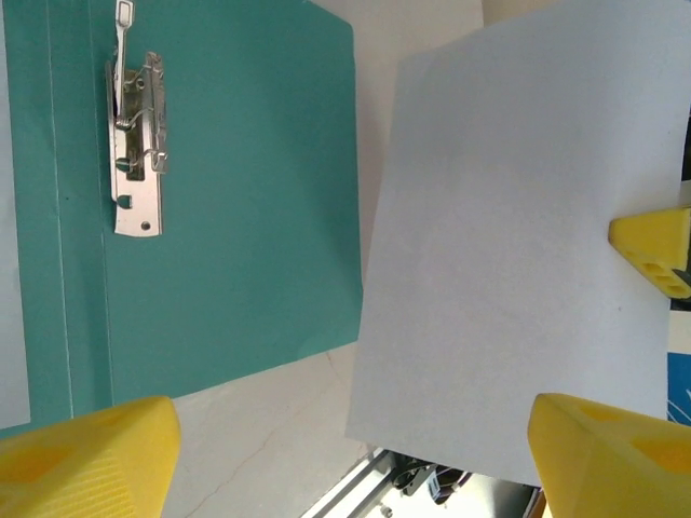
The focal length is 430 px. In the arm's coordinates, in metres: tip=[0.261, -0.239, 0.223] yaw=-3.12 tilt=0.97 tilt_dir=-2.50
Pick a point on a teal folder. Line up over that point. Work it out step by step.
Teal folder: pixel (245, 288)
Where the gripper would land: (63, 339)
Gap right in the image ≈ 0.118 m
Gap up in the image ≈ 0.025 m
Image right, in the arm's axes = (cos(yaw), sin(yaw)) = (cos(-3.12), sin(-3.12)) = (-1.000, -0.022)
Image up, in the arm's axes = (-sin(yaw), cos(yaw)) = (0.022, -1.000)
Move = gap right × image right + gap up × image up = 0.118 × (-1.000, -0.022) + 0.025 × (0.022, -1.000) = (-0.117, -0.028) m
Target = tip + move = (0.261, -0.239) + (-0.117, -0.028) = (0.144, -0.267) m
Length of the move = √((-0.117)² + (-0.028)²) = 0.120 m
Already lined up (within 0.02 m)? 0.120 ≥ 0.02, so no
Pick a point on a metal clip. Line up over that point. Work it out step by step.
Metal clip: pixel (135, 91)
Where the gripper would land: (63, 339)
Gap right in the image ≈ 0.029 m
Gap up in the image ≈ 0.142 m
Image right, in the arm's axes = (cos(yaw), sin(yaw)) = (cos(-3.12), sin(-3.12)) = (-1.000, -0.022)
Image up, in the arm's axes = (-sin(yaw), cos(yaw)) = (0.022, -1.000)
Move = gap right × image right + gap up × image up = 0.029 × (-1.000, -0.022) + 0.142 × (0.022, -1.000) = (-0.026, -0.143) m
Target = tip + move = (0.261, -0.239) + (-0.026, -0.143) = (0.235, -0.382) m
Length of the move = √((-0.026)² + (-0.143)²) = 0.145 m
Already lined up (within 0.02 m)? 0.145 ≥ 0.02, so no
